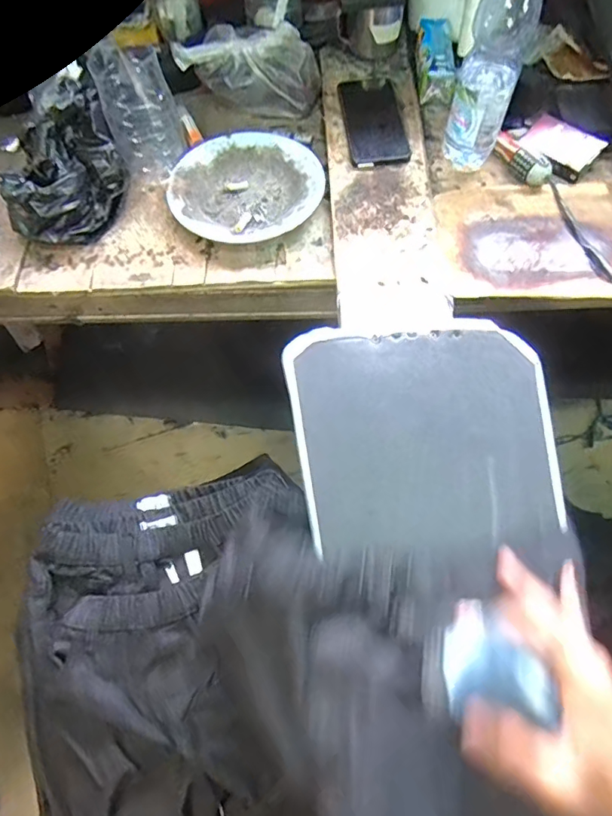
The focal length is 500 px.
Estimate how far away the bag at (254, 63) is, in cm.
68.6
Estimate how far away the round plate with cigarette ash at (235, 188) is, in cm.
64.5
